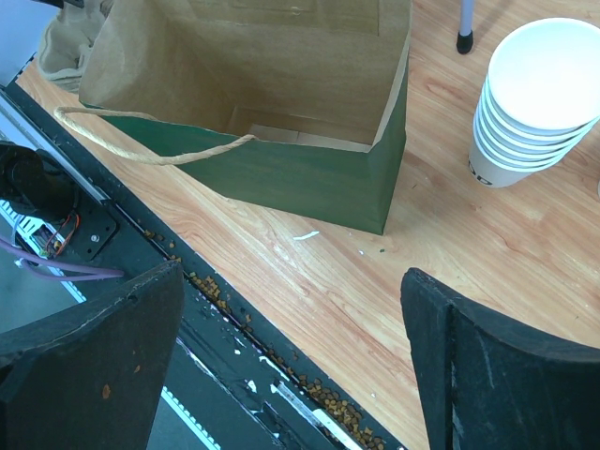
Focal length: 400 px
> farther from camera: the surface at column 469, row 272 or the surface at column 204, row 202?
surface at column 204, row 202
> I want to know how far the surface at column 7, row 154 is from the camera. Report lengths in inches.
18.3
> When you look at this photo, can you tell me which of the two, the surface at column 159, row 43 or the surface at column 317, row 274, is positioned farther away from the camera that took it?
surface at column 317, row 274
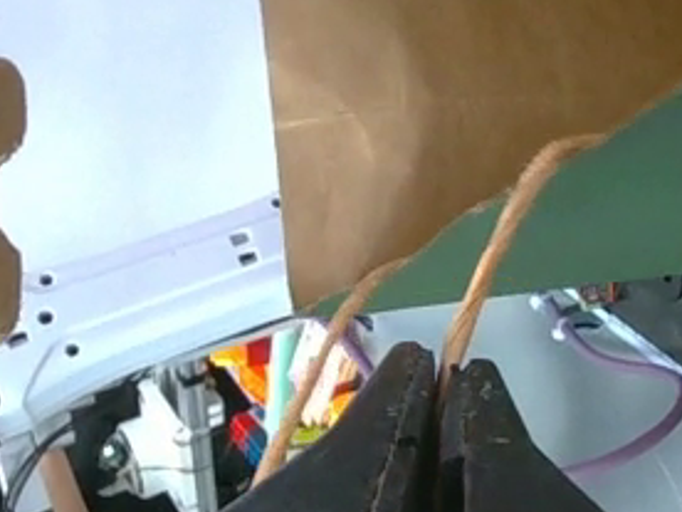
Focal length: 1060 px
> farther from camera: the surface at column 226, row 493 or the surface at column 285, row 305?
surface at column 226, row 493
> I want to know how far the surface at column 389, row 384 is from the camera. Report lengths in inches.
4.9
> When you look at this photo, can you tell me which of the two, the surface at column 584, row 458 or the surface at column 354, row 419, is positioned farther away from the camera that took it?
surface at column 584, row 458
